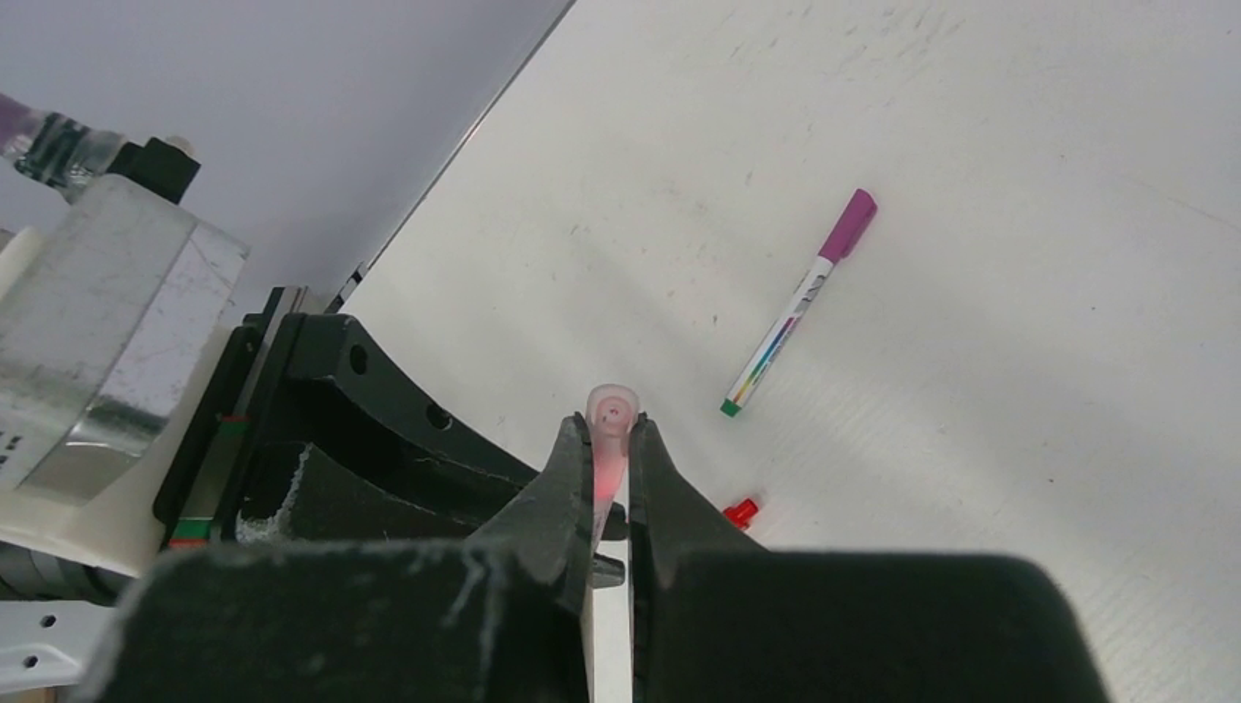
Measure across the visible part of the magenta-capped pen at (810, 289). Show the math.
Physical size ≈ 13.9 cm
Opposite edges: (731, 415), (870, 195)
Apparent size = √((870 - 731)² + (415 - 195)²) = 260 px
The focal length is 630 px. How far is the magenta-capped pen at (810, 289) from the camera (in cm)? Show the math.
Distance from the camera = focal length × physical size / apparent size = 630 × 13.9 / 260 = 33.7 cm
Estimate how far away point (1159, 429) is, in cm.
25.8
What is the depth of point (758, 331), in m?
0.356
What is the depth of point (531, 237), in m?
0.462
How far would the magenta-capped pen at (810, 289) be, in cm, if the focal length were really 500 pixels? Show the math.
Distance from the camera = focal length × physical size / apparent size = 500 × 13.9 / 260 = 26.7 cm
